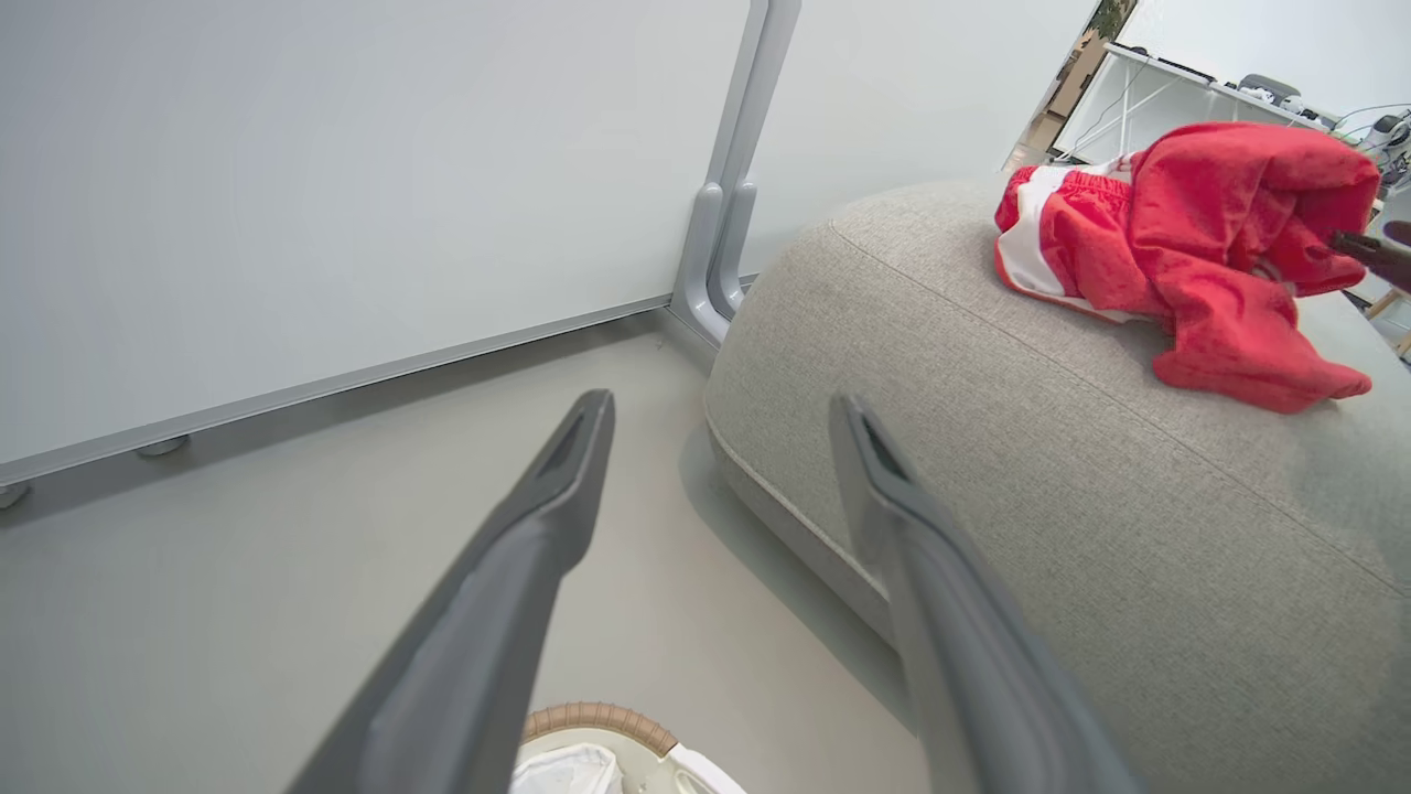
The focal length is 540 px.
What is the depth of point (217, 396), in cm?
42.1
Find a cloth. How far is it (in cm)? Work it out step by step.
Location: (1177, 235)
Endpoints: (1180, 386), (1189, 126)
Apparent span = √((1189 - 1180)² + (386 - 126)²) = 260 px
Real span ≈ 15.5 cm
Distance = focal length × real span / apparent span = 540 × 15.5 / 260 = 32.2 cm
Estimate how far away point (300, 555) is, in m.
0.43
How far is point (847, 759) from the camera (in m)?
0.43
